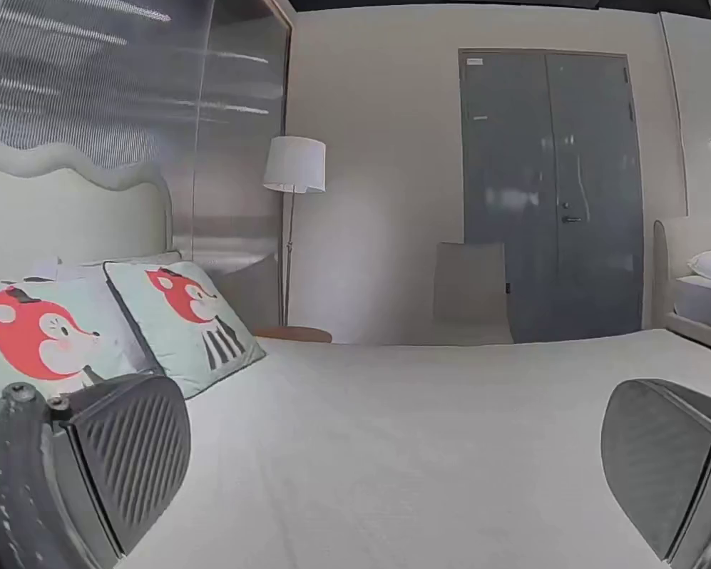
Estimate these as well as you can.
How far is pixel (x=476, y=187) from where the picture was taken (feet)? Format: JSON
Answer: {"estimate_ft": 9.2}
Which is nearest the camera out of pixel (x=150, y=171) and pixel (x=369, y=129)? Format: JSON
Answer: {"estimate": "pixel (x=150, y=171)"}
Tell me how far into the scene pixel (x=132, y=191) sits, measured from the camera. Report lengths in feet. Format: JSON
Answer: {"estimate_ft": 4.5}
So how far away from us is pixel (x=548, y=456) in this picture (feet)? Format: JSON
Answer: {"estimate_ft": 2.1}
